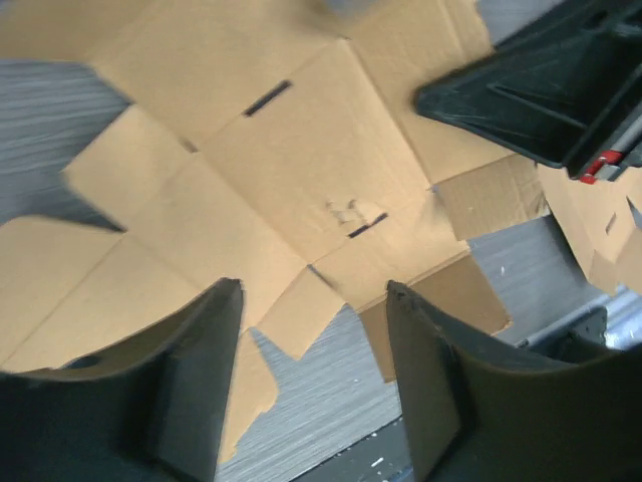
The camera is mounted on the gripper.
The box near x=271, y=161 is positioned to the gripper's left.
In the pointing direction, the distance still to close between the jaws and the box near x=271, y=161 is 4.1 in.
